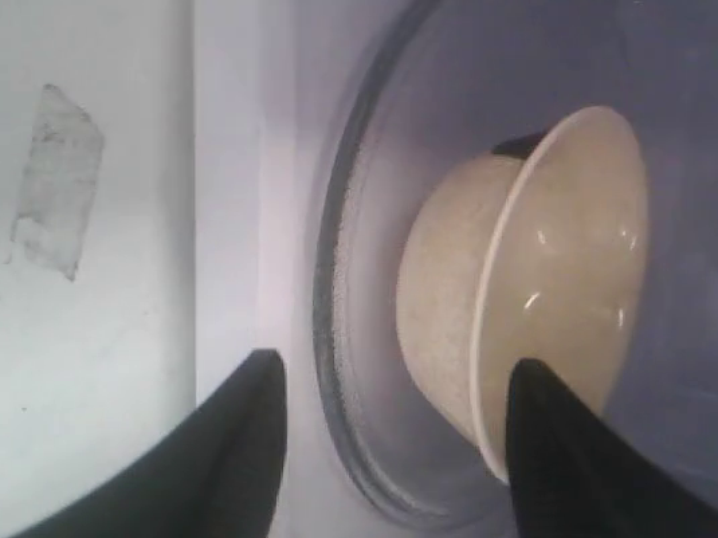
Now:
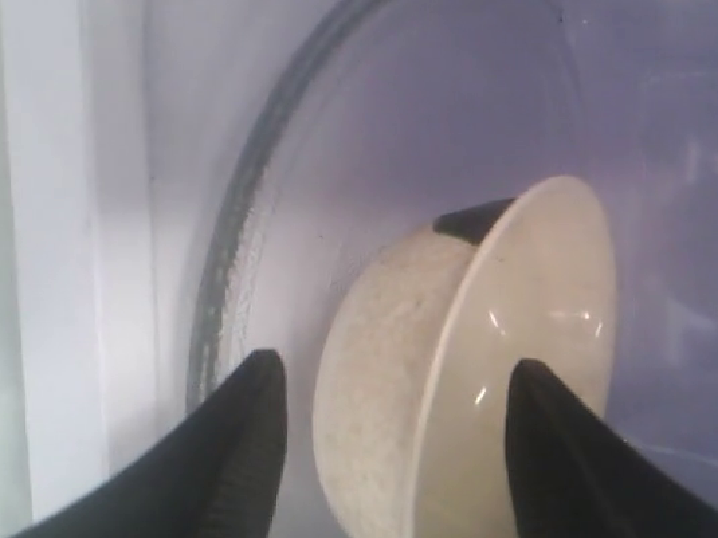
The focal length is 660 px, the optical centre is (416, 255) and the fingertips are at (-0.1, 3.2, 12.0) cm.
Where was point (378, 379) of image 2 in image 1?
[448, 266]
